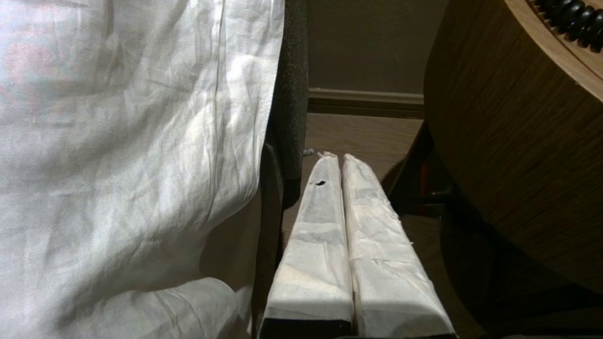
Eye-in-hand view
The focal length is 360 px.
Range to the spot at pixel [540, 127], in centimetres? Around 23 centimetres.
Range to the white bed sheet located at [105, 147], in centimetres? Around 16 centimetres.
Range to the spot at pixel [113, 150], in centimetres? Around 16 centimetres.
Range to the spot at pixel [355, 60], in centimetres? Around 78 centimetres.
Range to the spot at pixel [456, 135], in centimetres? Around 33 centimetres.
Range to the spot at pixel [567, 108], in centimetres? Around 20 centimetres.
